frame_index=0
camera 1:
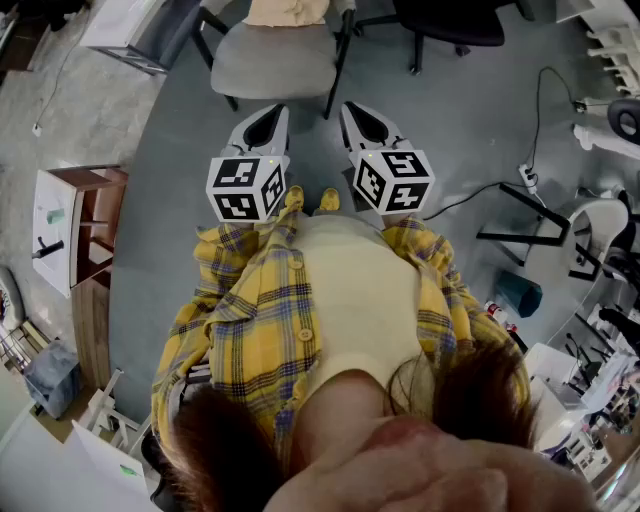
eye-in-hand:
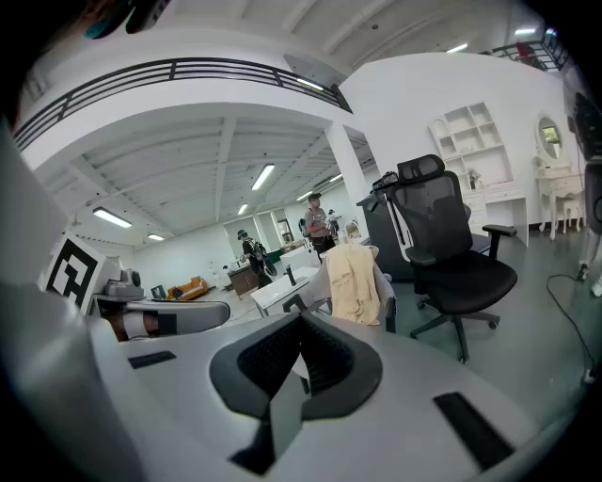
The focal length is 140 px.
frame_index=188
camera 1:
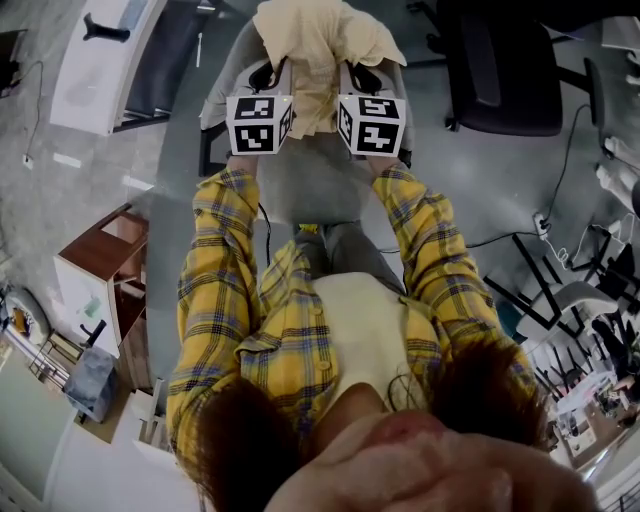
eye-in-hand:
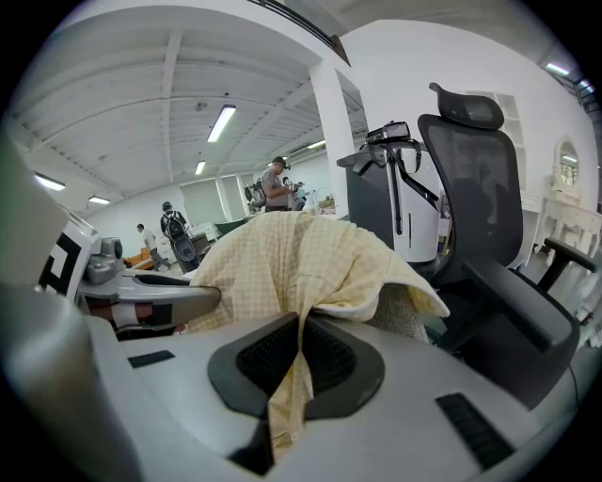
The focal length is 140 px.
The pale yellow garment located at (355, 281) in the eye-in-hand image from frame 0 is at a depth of 0.66 meters.
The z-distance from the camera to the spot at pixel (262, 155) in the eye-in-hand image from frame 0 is 2.54 meters.
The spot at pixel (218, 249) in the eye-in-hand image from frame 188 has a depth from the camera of 0.15 meters.
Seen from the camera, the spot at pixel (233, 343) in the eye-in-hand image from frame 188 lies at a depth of 0.06 meters.
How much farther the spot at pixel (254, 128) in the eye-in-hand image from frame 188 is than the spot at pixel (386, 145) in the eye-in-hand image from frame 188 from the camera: 1.92 meters.
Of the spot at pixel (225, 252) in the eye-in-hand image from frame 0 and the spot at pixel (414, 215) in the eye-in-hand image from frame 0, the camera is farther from the spot at pixel (225, 252) in the eye-in-hand image from frame 0.
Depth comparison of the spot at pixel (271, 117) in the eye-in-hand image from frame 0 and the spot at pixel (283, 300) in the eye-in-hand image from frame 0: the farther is the spot at pixel (271, 117) in the eye-in-hand image from frame 0.
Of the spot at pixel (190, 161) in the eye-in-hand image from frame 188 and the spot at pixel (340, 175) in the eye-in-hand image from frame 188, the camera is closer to the spot at pixel (340, 175) in the eye-in-hand image from frame 188.
